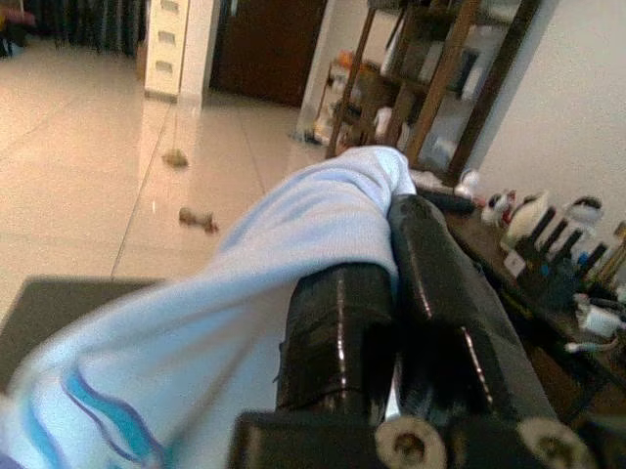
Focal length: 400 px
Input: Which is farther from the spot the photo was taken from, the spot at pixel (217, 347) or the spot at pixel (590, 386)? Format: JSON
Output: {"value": "spot at pixel (590, 386)"}
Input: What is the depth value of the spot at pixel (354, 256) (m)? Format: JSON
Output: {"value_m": 0.064}
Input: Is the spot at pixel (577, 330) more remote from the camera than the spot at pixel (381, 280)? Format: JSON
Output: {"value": true}
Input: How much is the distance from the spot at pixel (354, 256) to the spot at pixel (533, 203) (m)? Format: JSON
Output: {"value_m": 1.194}
